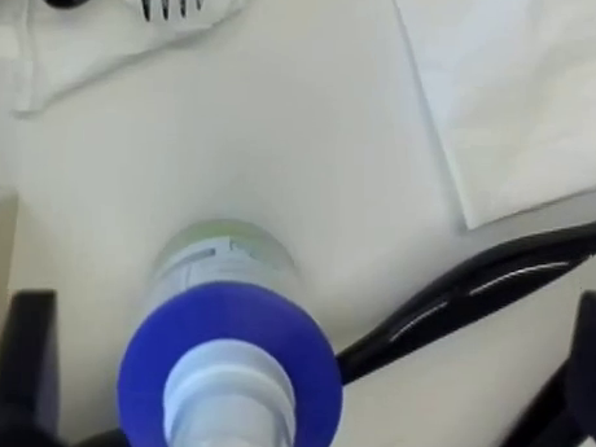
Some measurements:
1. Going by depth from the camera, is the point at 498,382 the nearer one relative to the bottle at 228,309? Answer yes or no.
No
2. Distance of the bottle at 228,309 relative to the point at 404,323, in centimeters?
distance from the point at 404,323 to the bottle at 228,309 is roughly 13.4 centimeters
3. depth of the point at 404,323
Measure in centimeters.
The point at 404,323 sits 33.8 centimeters from the camera.
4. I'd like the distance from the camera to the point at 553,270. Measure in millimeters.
The point at 553,270 is at a depth of 345 millimeters.
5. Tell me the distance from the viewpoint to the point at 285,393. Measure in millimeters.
Along the camera's viewing axis, the point at 285,393 is 203 millimeters out.
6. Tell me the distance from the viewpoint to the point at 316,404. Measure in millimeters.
The estimated depth of the point at 316,404 from the camera is 220 millimeters.
